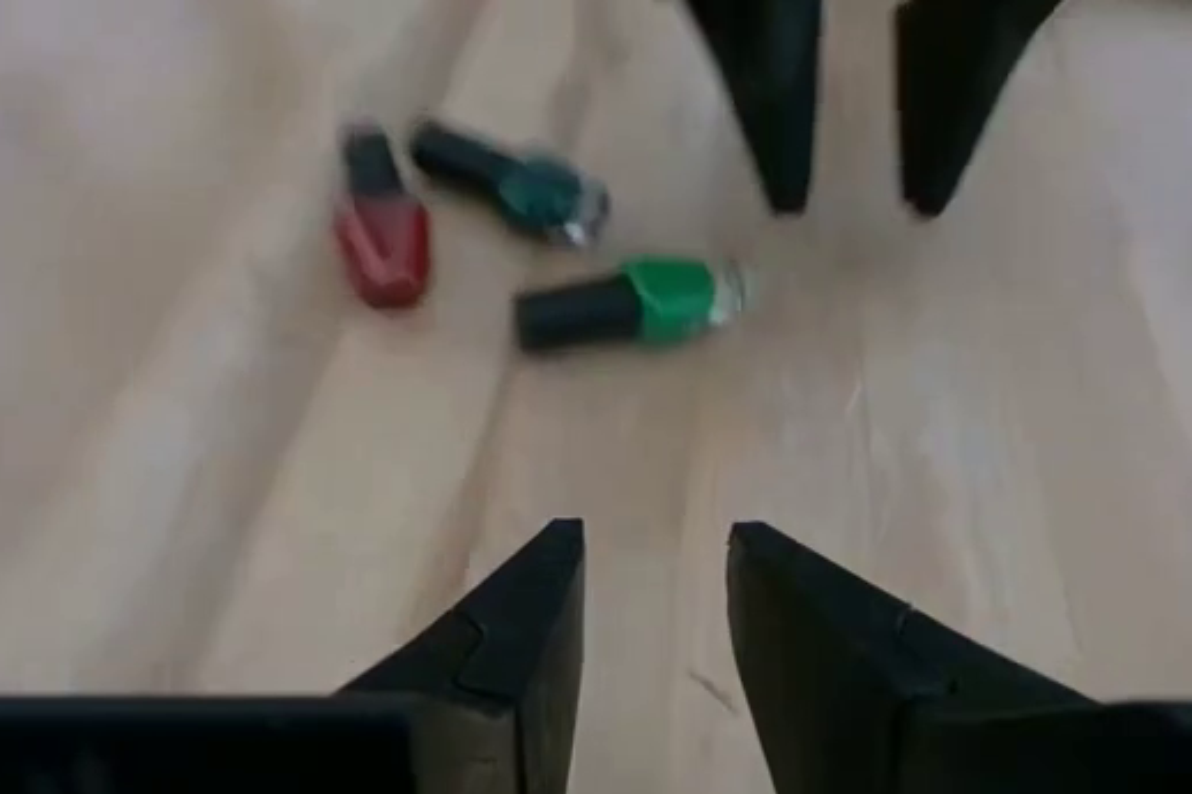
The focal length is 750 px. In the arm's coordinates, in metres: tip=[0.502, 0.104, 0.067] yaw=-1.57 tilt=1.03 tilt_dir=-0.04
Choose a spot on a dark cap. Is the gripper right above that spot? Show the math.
Dark cap: pixel (587, 311)
Where the gripper would land: (611, 683)
Offset right in the image ≈ -0.007 m
Offset up in the image ≈ 0.090 m
Image right, in the arm's axes = (cos(yaw), sin(yaw)) = (cos(-1.57), sin(-1.57)) = (0.001, -1.000)
Image up, in the arm's axes = (-sin(yaw), cos(yaw)) = (1.000, 0.001)
Move = offset right * image right + offset up * image up = -0.007 * (0.001, -1.000) + 0.090 * (1.000, 0.001) = (0.090, 0.007) m
Goal = tip + move = (0.502, 0.104) + (0.090, 0.007) = (0.592, 0.111) m
Distance to move = sqrt(0.090^2 + 0.007^2) = 0.090 m
Lined up (within 0.02 m)? 0.090 >= 0.02, so no
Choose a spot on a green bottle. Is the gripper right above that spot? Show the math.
Green bottle: pixel (654, 302)
Where the gripper would land: (611, 683)
Offset right in the image ≈ 0.011 m
Offset up in the image ≈ 0.093 m
Image right, in the arm's axes = (cos(yaw), sin(yaw)) = (cos(-1.57), sin(-1.57)) = (0.001, -1.000)
Image up, in the arm's axes = (-sin(yaw), cos(yaw)) = (1.000, 0.001)
Move = offset right * image right + offset up * image up = 0.011 * (0.001, -1.000) + 0.093 * (1.000, 0.001) = (0.093, -0.011) m
Goal = tip + move = (0.502, 0.104) + (0.093, -0.011) = (0.595, 0.093) m
Distance to move = sqrt(0.093^2 + (-0.011)^2) = 0.094 m
Lined up (within 0.02 m)? 0.094 >= 0.02, so no
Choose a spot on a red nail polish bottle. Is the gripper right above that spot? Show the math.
Red nail polish bottle: pixel (383, 228)
Where the gripper would land: (611, 683)
Offset right in the image ≈ -0.063 m
Offset up in the image ≈ 0.114 m
Image right, in the arm's axes = (cos(yaw), sin(yaw)) = (cos(-1.57), sin(-1.57)) = (0.001, -1.000)
Image up, in the arm's axes = (-sin(yaw), cos(yaw)) = (1.000, 0.001)
Move = offset right * image right + offset up * image up = -0.063 * (0.001, -1.000) + 0.114 * (1.000, 0.001) = (0.114, 0.063) m
Goal = tip + move = (0.502, 0.104) + (0.114, 0.063) = (0.616, 0.167) m
Distance to move = sqrt(0.114^2 + 0.063^2) = 0.130 m
Lined up (within 0.02 m)? 0.130 >= 0.02, so no
